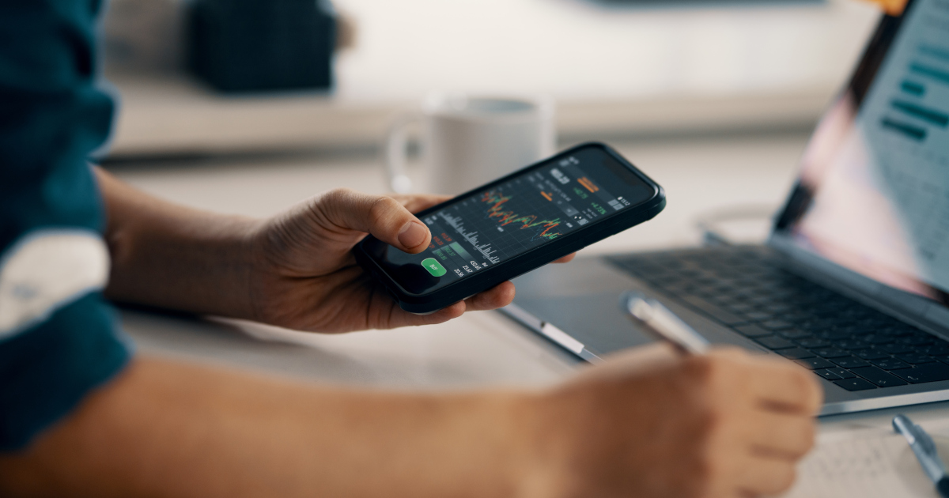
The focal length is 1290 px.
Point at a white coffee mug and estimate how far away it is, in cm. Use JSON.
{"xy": [470, 141], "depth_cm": 79.7}
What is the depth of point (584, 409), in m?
0.493
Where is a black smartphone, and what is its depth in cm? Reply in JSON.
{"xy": [516, 226], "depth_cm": 64.8}
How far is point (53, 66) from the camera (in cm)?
46.4
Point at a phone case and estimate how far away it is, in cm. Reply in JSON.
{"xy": [521, 259], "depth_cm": 62.2}
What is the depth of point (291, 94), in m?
1.044
